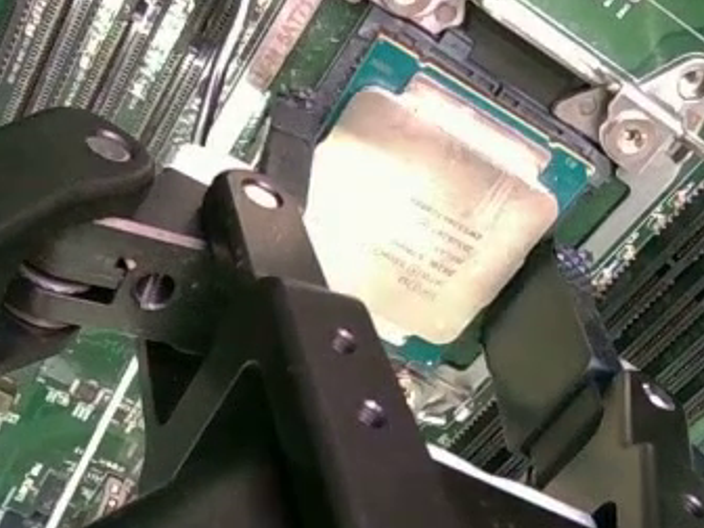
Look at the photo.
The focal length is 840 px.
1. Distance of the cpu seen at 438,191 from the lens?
14.6 cm
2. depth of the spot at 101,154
10.0 cm
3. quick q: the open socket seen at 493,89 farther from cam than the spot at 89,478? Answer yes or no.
No
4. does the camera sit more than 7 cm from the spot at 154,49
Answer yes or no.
Yes
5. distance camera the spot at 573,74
14.2 cm
